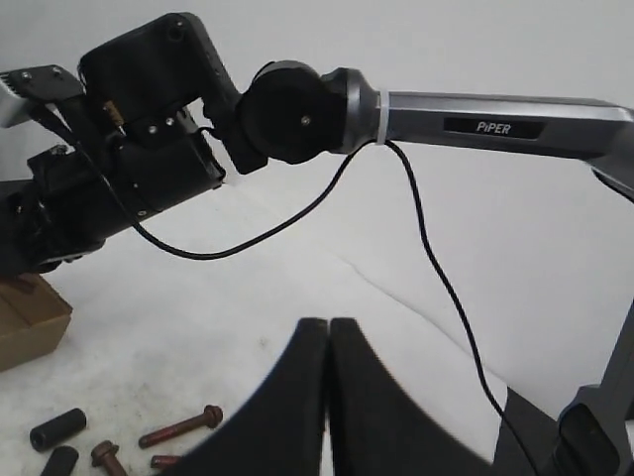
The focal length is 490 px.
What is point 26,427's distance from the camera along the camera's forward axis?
35.5cm

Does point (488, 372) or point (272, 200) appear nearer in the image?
point (488, 372)

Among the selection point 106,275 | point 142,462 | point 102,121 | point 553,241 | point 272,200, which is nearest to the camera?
point 102,121

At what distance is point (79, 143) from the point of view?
304 millimetres

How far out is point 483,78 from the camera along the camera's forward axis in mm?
657

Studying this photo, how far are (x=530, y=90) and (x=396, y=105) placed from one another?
37.8cm

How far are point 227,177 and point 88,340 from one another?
1.719 feet

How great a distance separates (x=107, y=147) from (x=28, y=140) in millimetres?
1024

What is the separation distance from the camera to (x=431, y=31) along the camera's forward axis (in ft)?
2.23

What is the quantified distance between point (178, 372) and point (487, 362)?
0.51m

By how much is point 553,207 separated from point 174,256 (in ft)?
1.71

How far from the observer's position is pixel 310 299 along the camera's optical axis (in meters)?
0.71

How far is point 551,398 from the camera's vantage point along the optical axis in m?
0.74

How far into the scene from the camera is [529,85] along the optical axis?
63.3cm

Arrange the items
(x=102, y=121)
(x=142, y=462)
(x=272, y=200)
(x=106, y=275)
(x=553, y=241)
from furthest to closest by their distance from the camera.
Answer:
(x=272, y=200) → (x=553, y=241) → (x=106, y=275) → (x=142, y=462) → (x=102, y=121)

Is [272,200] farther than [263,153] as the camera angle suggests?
Yes

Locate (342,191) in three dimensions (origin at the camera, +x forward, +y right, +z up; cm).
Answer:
(83.5, 4.2, 4.3)

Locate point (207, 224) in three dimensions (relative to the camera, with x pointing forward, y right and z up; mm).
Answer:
(763, -172, -12)

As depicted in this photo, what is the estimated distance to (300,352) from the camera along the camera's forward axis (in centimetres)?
9.7

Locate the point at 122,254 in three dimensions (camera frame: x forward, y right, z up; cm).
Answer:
(59.1, -23.5, -4.5)

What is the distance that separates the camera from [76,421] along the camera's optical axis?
36.2cm

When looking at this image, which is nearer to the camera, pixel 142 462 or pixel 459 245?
pixel 142 462

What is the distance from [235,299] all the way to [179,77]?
369mm
